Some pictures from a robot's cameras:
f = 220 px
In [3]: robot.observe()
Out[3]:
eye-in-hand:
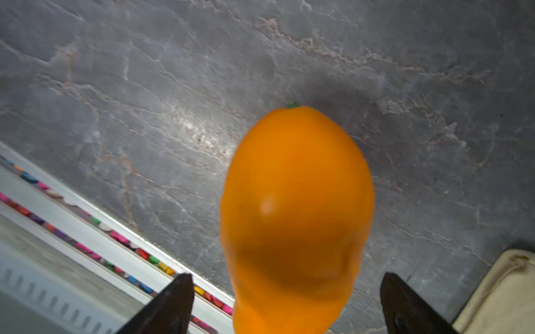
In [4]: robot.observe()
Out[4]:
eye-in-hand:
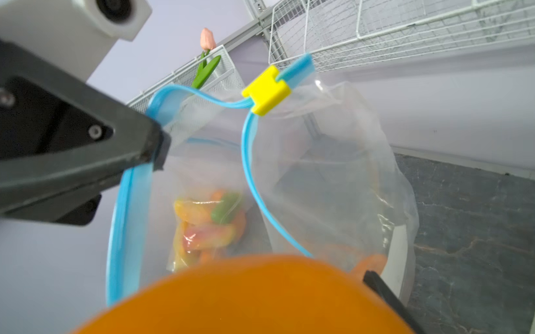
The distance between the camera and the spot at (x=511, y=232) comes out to 28.3cm.
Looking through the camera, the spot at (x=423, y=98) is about 40.2cm away.
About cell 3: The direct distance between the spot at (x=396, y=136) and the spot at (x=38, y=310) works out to 32.6cm.
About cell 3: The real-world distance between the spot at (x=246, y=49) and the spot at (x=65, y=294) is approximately 24.3cm.
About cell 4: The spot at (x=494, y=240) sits 28.8cm from the camera.
